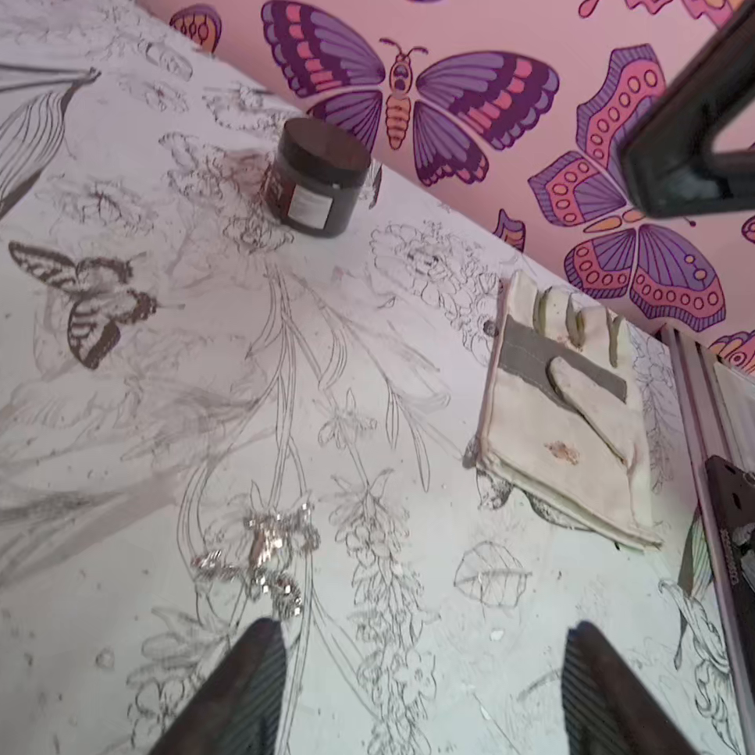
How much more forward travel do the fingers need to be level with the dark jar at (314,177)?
Approx. 0.337m.
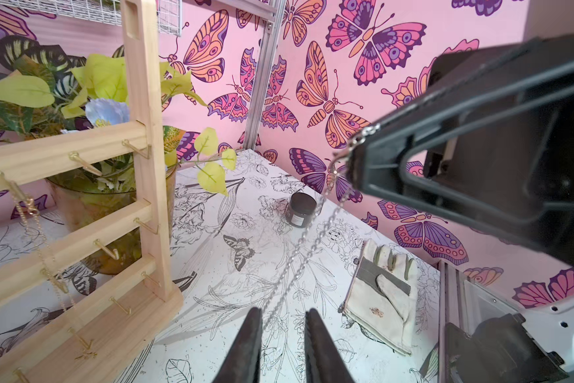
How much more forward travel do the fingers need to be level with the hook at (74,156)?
Approx. 0.100m.
